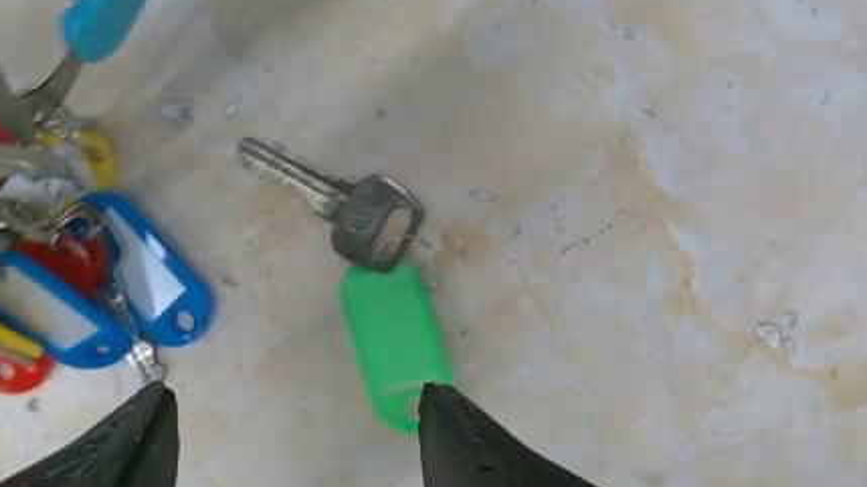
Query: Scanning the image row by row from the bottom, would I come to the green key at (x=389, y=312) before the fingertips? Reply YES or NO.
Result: NO
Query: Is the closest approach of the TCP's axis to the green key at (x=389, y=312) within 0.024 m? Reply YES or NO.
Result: NO
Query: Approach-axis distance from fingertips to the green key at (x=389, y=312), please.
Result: approximately 0.047 m
